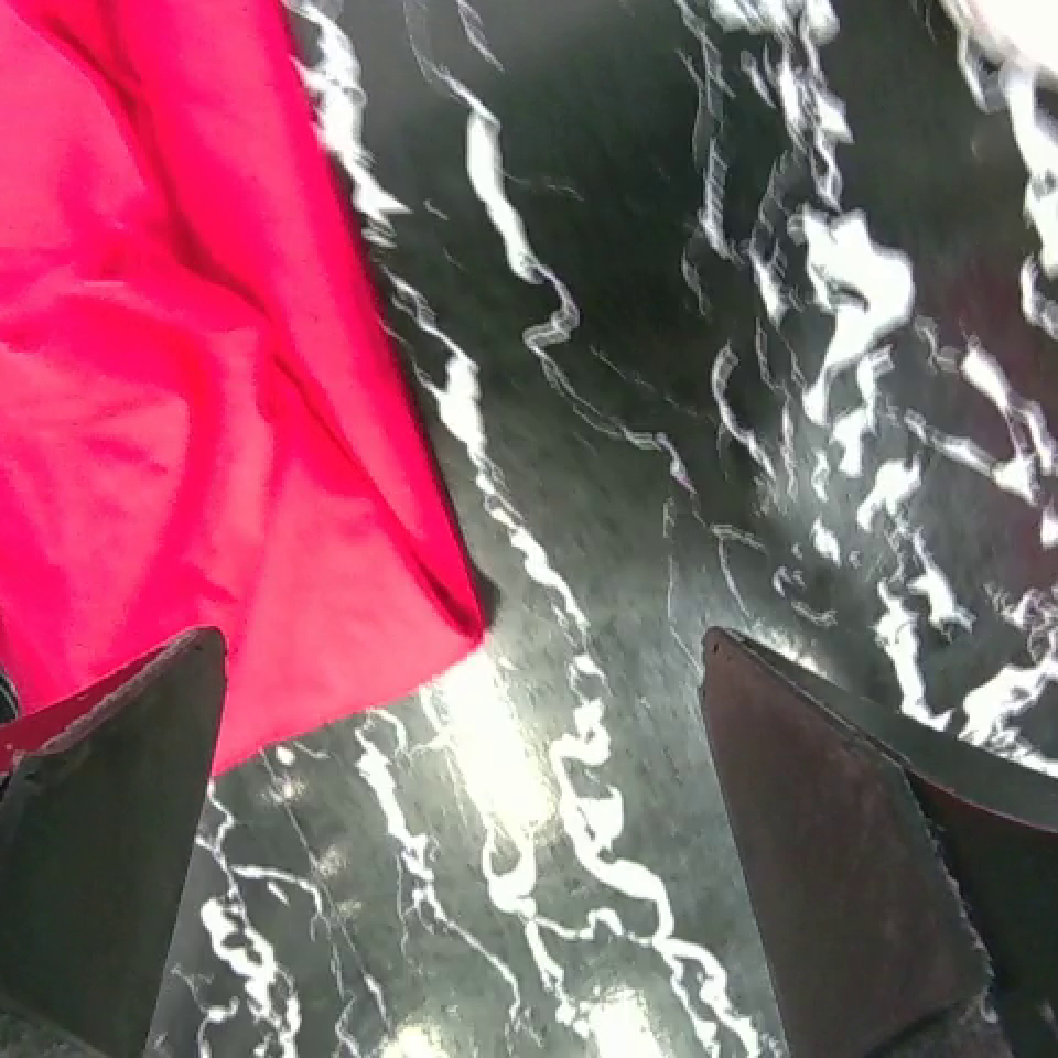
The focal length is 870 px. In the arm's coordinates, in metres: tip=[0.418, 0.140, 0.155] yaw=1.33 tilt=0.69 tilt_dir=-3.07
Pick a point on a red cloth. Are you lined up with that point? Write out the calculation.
Red cloth: pixel (58, 214)
Going straight down, the gripper lands at: (571, 501)
Gap right in the image ~ -0.156 m
Gap up in the image ~ 0.093 m
Image right, in the arm's axes = (cos(yaw), sin(yaw)) = (cos(1.33), sin(1.33)) = (0.238, 0.971)
Image up, in the arm's axes = (-sin(yaw), cos(yaw)) = (-0.971, 0.238)
Move = gap right * image right + gap up * image up = -0.156 * (0.238, 0.971) + 0.093 * (-0.971, 0.238) = (-0.127, -0.129) m
Target = tip + move = (0.418, 0.140) + (-0.127, -0.129) = (0.291, 0.011) m
Length of the move = sqrt((-0.127)**2 + (-0.129)**2) = 0.181 m
Lined up (within 0.02 m)? 0.181 >= 0.02, so no
